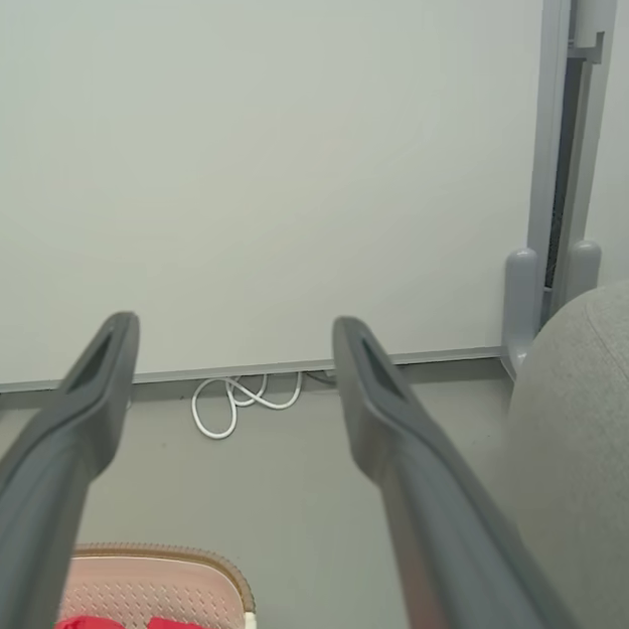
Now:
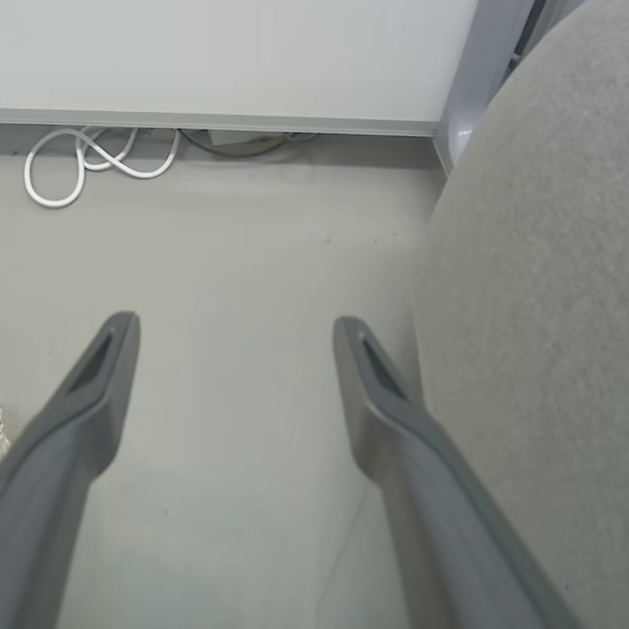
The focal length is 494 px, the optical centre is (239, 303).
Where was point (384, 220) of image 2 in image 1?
[476, 424]
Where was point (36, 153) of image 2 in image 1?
[197, 396]
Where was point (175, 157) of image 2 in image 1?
[301, 389]
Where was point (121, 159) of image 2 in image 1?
[261, 395]
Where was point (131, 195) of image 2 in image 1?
[274, 424]
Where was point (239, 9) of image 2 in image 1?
[342, 297]
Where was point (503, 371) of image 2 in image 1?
[561, 538]
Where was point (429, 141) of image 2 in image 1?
[497, 360]
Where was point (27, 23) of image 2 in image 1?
[203, 320]
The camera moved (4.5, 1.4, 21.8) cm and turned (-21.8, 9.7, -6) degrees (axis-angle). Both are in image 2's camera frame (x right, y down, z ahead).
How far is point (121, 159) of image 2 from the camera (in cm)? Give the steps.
Match in image 1: (261, 395)
Lens distortion: small
Corrected for the turn = (261, 395) rotated by (21.8, -9.7, 6) degrees = (176, 202)
Shift in x = 176 - 121 = 55 px
Pixels from centre = 176 - 239 = -63 px
Depth = (focal length * move right - pixels from centre * move ahead) / shift = (494 * 4.5 - (-63) * 21.8) / 55 = (2223 - (-1373.4)) / 55 = 3596.4 / 55 = 65.4 cm
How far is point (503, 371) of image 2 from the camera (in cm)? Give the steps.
Match in image 1: (561, 538)
Lens distortion: too large to triangulate
Depth: about 20.5 cm
